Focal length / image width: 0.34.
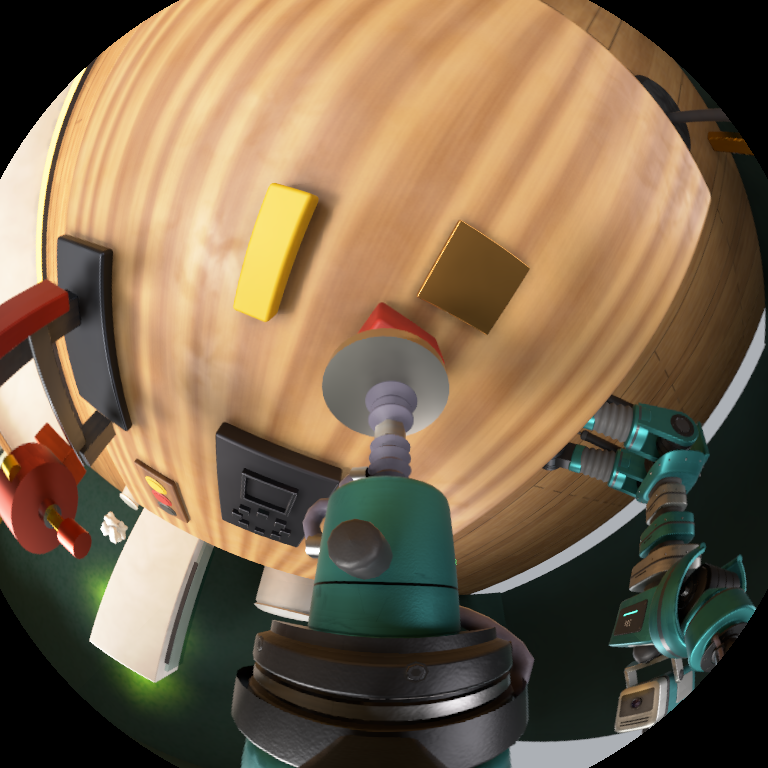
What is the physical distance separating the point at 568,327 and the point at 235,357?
0.28m

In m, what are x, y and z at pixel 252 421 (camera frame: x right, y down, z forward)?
(-0.132, 0.038, 0.238)

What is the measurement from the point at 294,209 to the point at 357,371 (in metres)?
0.10

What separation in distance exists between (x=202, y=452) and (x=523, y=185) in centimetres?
42.3

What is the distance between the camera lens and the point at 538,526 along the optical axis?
1925 millimetres

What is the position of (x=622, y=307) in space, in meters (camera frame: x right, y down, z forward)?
(0.214, -0.069, 0.159)

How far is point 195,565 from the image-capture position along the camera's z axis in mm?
1476

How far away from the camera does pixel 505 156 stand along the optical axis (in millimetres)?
112

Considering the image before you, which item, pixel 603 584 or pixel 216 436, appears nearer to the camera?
pixel 216 436

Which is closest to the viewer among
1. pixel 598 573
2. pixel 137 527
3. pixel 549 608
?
pixel 137 527

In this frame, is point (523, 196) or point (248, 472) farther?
point (248, 472)

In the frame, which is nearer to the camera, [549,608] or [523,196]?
[523,196]

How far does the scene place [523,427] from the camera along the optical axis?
23.4 cm

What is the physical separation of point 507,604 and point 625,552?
261.9 centimetres

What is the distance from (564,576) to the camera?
2.87 metres

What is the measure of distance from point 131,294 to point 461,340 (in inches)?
12.23

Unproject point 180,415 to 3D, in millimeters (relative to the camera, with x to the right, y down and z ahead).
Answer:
(-238, 37, 241)

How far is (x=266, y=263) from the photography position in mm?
140

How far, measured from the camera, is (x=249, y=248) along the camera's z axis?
0.13m

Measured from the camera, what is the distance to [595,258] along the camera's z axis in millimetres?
141

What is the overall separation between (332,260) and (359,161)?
7.0 cm

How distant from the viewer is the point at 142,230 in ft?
0.42

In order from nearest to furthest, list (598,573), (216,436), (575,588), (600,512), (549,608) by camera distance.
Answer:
(216,436), (600,512), (598,573), (575,588), (549,608)
